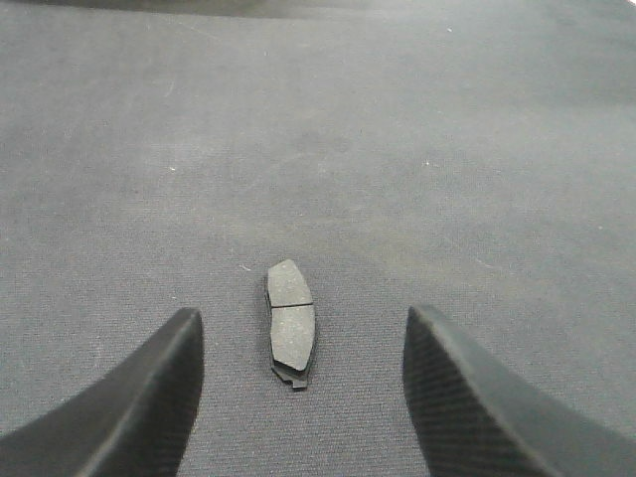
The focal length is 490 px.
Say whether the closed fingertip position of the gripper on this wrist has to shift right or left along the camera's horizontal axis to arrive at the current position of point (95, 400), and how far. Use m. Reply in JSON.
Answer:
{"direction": "left", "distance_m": 0.033}

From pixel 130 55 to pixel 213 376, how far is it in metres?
0.528

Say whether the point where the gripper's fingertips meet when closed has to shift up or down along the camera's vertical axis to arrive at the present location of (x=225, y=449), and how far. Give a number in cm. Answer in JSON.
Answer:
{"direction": "down", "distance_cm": 11.6}

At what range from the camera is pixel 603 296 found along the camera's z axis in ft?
1.386

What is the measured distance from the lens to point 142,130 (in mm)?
563

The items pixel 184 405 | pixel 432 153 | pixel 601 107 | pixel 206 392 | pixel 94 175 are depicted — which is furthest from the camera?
pixel 601 107

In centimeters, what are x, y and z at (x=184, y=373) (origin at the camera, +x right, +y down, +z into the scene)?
(-2.4, 3.1, 9.9)

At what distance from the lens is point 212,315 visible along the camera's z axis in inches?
15.04

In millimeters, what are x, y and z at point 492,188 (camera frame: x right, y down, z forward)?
(199, -30, 526)

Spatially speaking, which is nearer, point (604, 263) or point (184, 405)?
point (184, 405)

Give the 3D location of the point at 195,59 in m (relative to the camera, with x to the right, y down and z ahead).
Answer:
(-0.160, -0.227, 0.708)

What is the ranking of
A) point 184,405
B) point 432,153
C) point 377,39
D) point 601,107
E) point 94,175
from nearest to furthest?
point 184,405 → point 94,175 → point 432,153 → point 601,107 → point 377,39

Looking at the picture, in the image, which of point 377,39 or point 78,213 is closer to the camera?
point 78,213

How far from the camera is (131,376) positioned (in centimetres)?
8.4

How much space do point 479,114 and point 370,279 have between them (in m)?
0.339

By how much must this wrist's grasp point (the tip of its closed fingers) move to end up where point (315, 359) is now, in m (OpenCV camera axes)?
(0.006, 0.074, 0.239)

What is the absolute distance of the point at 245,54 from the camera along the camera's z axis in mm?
734

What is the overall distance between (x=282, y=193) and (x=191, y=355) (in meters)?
0.397

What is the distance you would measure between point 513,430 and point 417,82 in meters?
0.680

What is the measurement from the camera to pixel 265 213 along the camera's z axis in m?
0.473

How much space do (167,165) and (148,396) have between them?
46.3 cm

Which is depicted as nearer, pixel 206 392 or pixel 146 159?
pixel 206 392

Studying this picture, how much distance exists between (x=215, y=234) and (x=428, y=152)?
272mm

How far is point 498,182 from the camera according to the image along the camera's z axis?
1.754ft

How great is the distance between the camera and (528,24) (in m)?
0.904

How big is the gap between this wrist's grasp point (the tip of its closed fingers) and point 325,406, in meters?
0.236

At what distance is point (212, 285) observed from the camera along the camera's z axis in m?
0.403
